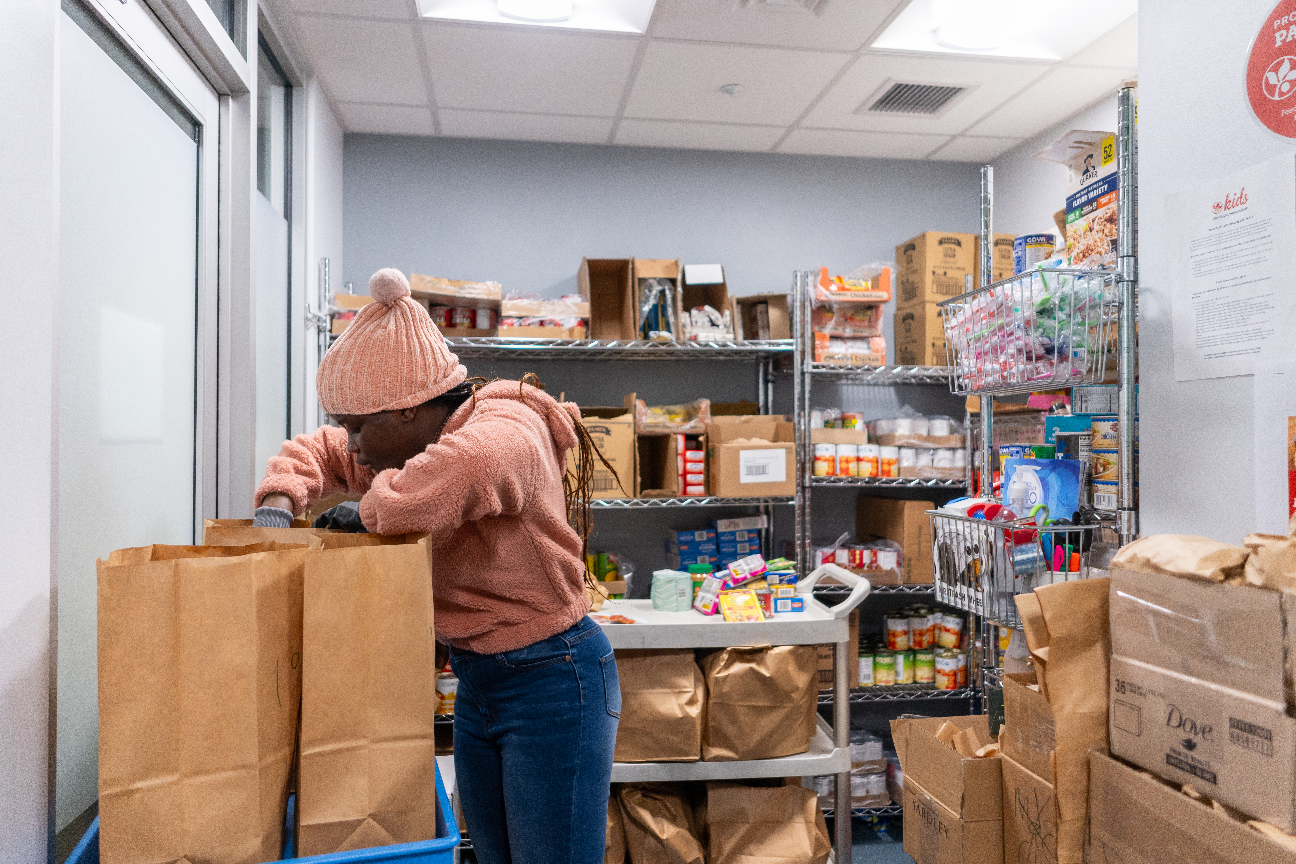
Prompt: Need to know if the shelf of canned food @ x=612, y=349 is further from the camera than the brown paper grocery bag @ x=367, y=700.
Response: yes

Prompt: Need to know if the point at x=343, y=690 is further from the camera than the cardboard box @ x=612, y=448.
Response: no

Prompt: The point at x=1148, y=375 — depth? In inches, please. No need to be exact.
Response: about 73 inches

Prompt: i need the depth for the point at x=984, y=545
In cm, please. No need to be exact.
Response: about 195 centimetres

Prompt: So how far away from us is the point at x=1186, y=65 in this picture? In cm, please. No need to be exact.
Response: about 177 centimetres

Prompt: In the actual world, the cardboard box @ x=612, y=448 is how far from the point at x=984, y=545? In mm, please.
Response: about 1441 millimetres

